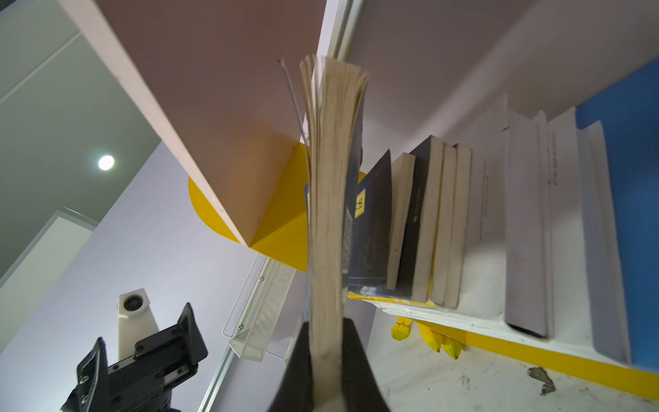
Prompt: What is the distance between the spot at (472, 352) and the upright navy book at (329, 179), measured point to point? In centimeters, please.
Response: That's roughly 45.2 cm.

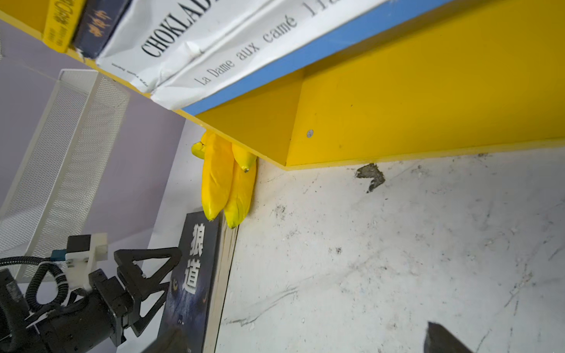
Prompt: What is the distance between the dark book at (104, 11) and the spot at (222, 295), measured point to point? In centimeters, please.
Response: That's roughly 30.0 cm.

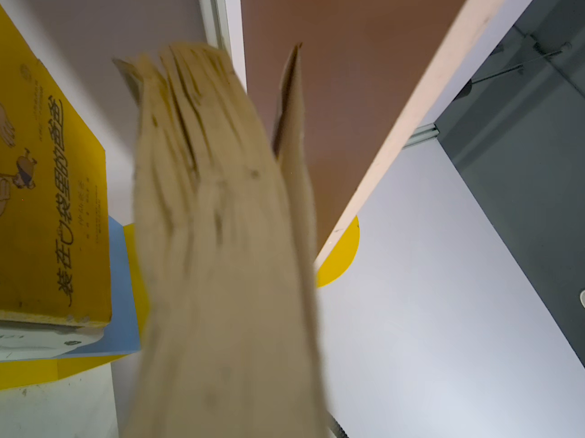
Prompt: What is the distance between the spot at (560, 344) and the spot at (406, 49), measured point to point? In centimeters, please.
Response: That's roughly 90.7 cm.

